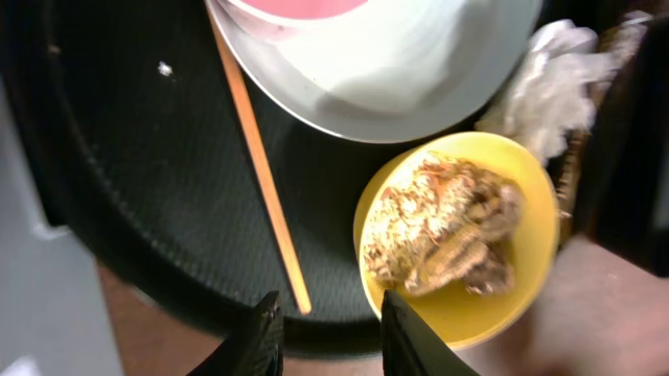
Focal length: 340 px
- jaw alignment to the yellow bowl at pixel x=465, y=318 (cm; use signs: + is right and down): (+7.9, +8.7)
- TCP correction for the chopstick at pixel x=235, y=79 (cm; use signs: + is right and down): (-5.1, -4.6)
